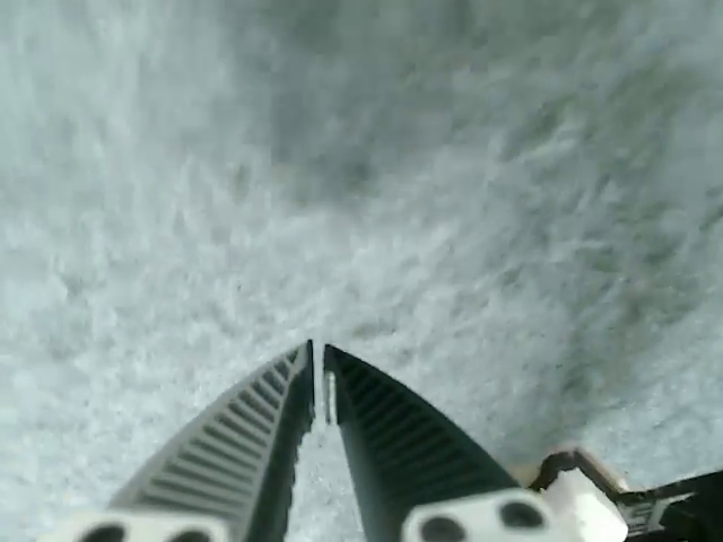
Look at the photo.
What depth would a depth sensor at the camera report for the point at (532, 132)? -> 14.0 cm.
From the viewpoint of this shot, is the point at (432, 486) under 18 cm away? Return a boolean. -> True
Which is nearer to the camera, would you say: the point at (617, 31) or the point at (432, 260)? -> The point at (617, 31).
